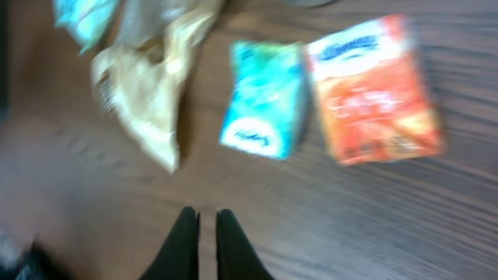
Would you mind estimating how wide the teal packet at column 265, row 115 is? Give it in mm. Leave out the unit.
48
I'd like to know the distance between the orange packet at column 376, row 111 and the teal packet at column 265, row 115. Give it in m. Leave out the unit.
0.063
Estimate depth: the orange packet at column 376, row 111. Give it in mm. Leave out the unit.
155
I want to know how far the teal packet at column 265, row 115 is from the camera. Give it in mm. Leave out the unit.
188
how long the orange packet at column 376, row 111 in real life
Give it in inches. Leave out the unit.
2.9
